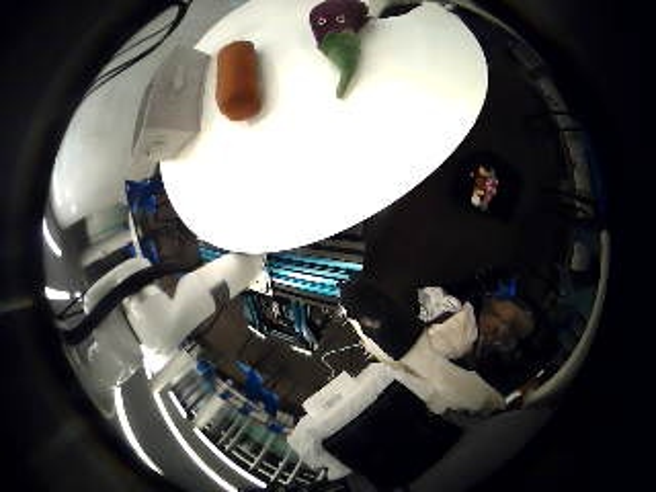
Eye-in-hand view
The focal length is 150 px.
Query: Is it the round white table at (339, 154) or pixel (370, 261) that's closer to the camera? Reply in plain English.
Result: Should be the round white table at (339, 154).
